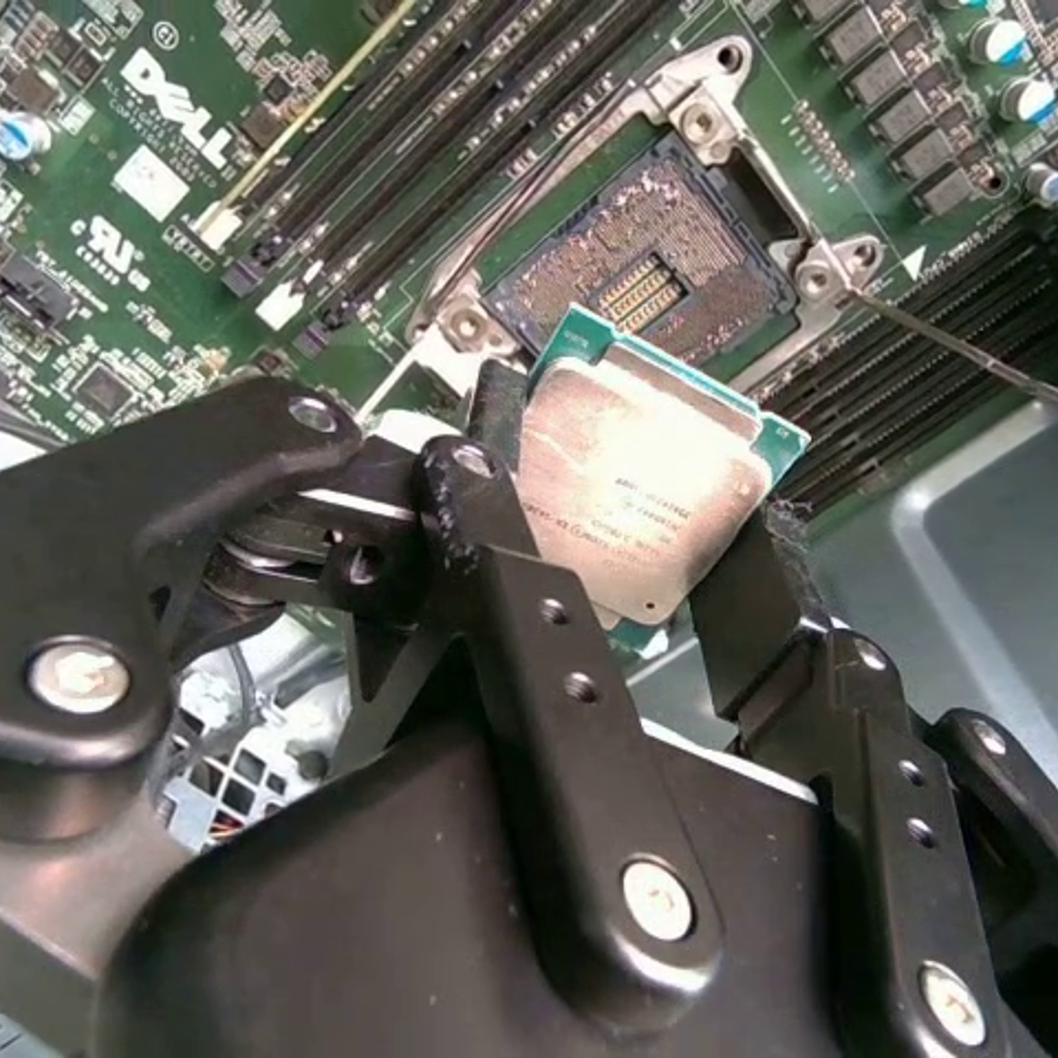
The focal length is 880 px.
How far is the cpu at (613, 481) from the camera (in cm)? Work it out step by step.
Physical size ≈ 4.0 cm
Edges: (520, 428), (726, 547)
Apparent size = sqrt((726 - 520)^2 + (547 - 428)^2) = 238 px
Distance = focal length * physical size / apparent size = 880 * 4.0 / 238 = 14.8 cm
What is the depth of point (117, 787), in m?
0.062
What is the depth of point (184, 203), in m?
0.202
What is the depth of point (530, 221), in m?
0.204
